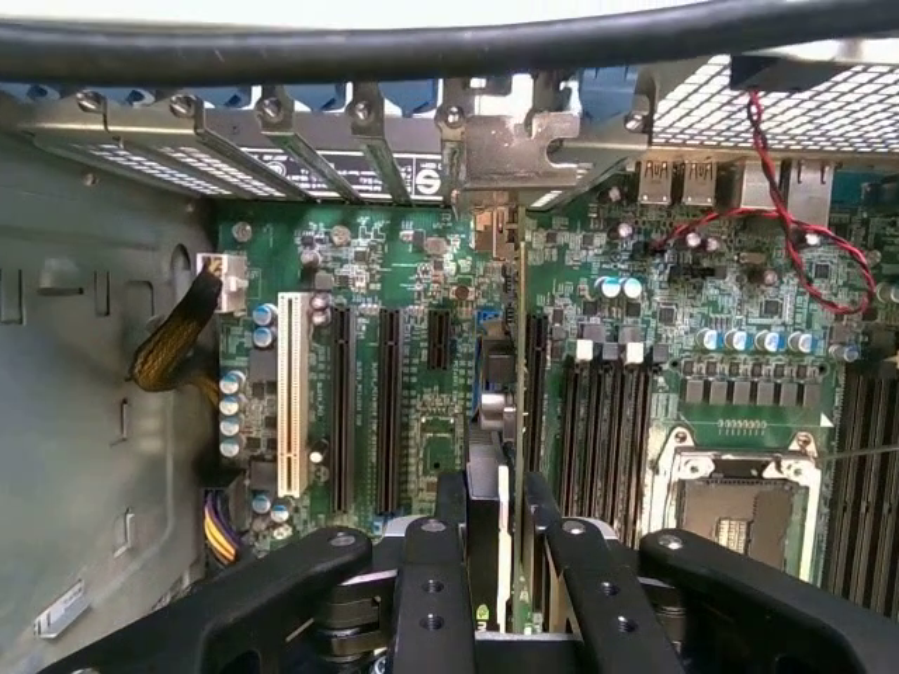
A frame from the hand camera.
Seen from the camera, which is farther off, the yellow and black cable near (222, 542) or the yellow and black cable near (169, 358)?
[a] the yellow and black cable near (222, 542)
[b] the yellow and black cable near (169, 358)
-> a
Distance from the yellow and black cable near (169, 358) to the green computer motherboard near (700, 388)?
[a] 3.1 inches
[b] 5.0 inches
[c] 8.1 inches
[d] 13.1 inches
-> c
